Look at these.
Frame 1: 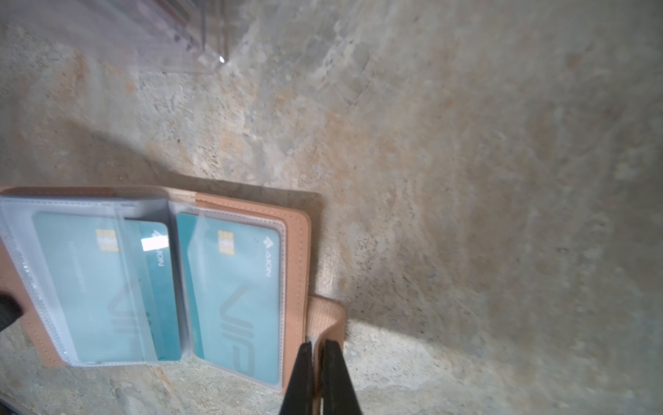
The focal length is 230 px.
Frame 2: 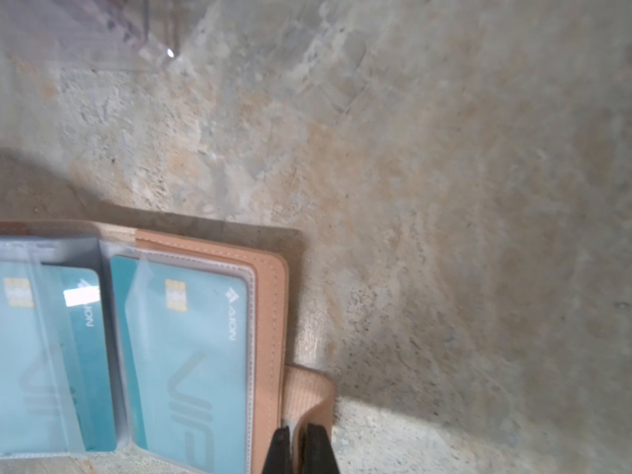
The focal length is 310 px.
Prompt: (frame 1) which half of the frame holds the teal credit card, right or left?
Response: left

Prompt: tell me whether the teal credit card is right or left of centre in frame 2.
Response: left

